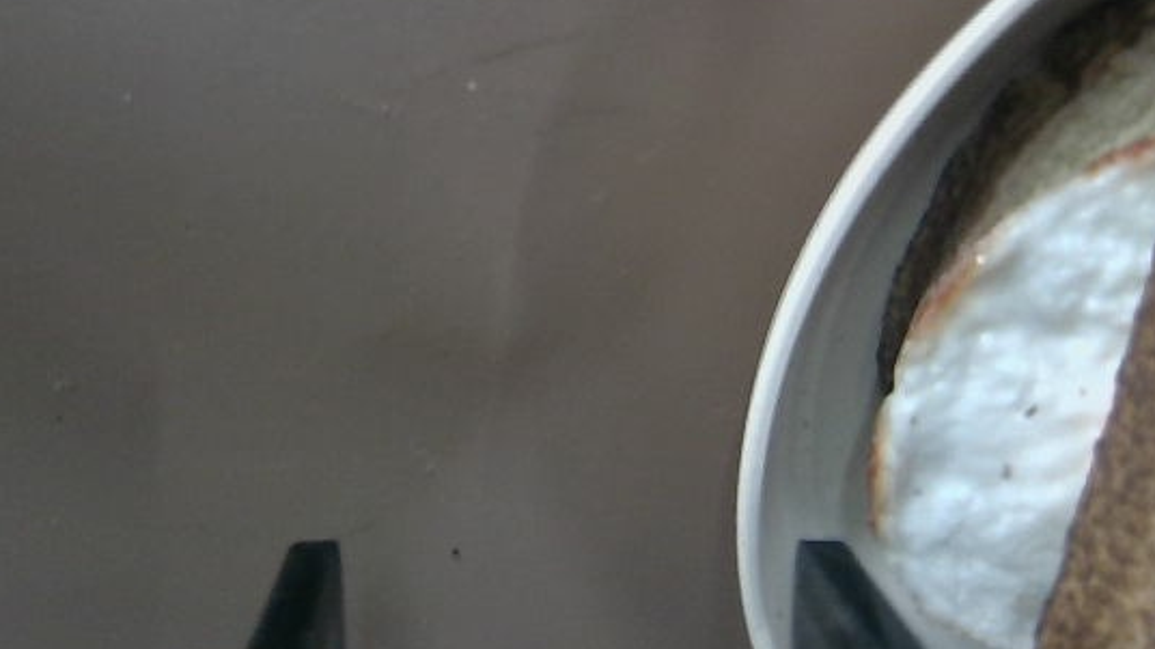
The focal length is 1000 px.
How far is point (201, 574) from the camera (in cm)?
18.0
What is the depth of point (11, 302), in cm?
16.1
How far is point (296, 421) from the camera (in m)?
0.171
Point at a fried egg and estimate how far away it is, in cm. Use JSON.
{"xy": [992, 415], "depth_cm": 14.9}
